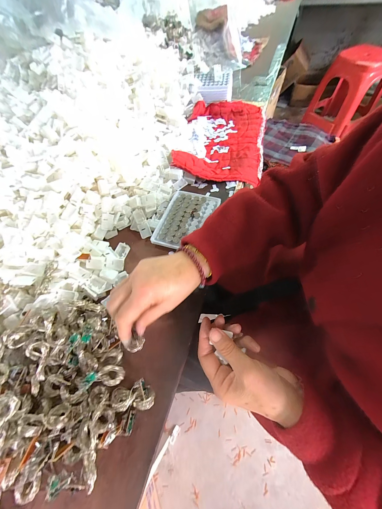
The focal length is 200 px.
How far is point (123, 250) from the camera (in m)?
0.338
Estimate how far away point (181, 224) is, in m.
0.360
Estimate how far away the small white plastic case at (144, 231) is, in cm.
36.1
